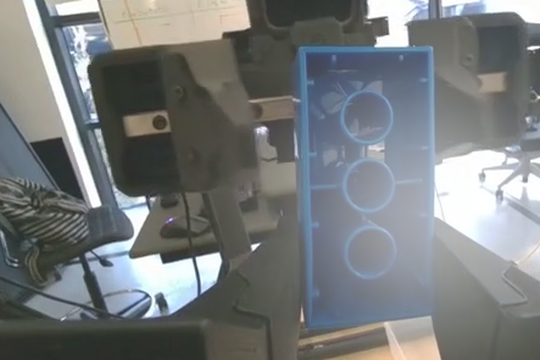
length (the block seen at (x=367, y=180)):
6 centimeters
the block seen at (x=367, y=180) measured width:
3 centimeters
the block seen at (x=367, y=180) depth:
9 centimeters
